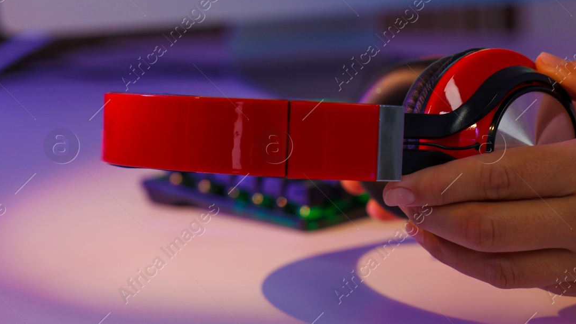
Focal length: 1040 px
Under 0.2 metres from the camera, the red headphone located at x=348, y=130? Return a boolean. false
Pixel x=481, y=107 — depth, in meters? around 0.420 metres
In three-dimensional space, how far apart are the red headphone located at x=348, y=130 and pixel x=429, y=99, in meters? around 0.047 metres
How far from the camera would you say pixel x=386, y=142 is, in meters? around 0.403 metres
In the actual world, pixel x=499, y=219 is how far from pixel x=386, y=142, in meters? around 0.056 metres
